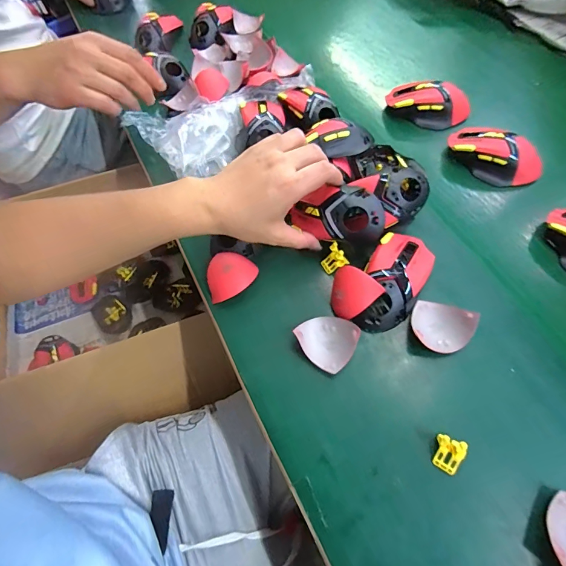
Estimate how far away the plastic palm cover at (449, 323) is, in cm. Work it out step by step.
Endpoints: (410, 317), (473, 335)
Physical span ≈ 6.8 cm
Apparent span = √((473 - 410)² + (335 - 317)²) = 66 px
Focal length ≈ 360 px
Depth = focal length · physical span / apparent span = 360 · 6.8 / 66 = 37.1 cm
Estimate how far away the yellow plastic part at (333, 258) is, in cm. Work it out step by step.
Endpoints: (333, 241), (346, 265)
Physical span ≈ 3.2 cm
Apparent span = √((346 - 333)² + (265 - 241)²) = 27 px
Depth = focal length · physical span / apparent span = 360 · 3.2 / 27 = 42.7 cm
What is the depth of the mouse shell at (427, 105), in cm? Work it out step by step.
Endpoints: (385, 106), (470, 106)
Physical span ≈ 12.4 cm
Apparent span = 470 - 385 = 85 px
Depth = focal length · physical span / apparent span = 360 · 12.4 / 85 = 52.5 cm
